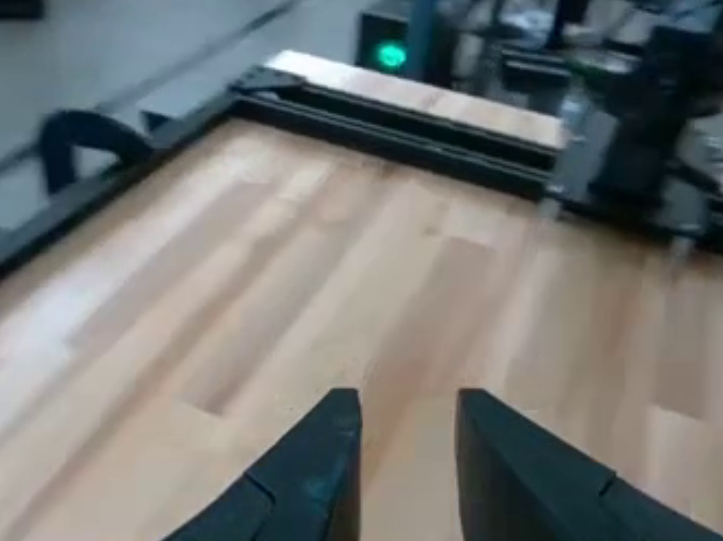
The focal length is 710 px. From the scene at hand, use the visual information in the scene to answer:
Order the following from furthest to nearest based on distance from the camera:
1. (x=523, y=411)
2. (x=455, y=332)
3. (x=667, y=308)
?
(x=667, y=308) → (x=455, y=332) → (x=523, y=411)

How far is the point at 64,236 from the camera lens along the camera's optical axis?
1.661 feet

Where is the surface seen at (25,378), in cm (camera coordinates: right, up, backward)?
(-19.2, -6.2, -39.7)

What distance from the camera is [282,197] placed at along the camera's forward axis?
583 mm

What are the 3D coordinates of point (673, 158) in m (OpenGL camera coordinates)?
(0.250, 0.090, -0.574)

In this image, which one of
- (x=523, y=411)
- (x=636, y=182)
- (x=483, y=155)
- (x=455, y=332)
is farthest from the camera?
(x=483, y=155)

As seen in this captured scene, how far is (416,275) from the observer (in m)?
0.515

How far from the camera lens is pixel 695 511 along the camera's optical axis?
371mm

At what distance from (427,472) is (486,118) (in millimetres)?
450

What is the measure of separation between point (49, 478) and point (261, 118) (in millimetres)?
423

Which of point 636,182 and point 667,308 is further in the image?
point 636,182

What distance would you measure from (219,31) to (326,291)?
10.312ft

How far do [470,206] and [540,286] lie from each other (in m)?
0.111

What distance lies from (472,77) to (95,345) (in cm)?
225.8

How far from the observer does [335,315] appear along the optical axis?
471mm

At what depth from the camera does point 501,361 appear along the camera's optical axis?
450 mm

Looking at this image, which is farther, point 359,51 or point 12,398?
point 359,51

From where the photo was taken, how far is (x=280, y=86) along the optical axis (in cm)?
70.8

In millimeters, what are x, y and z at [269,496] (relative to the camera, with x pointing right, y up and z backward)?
(-9, -22, -68)

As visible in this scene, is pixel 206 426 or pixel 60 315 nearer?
pixel 206 426

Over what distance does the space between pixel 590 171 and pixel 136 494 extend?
454 millimetres

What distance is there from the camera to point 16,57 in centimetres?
291.7

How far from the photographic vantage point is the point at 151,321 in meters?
0.447
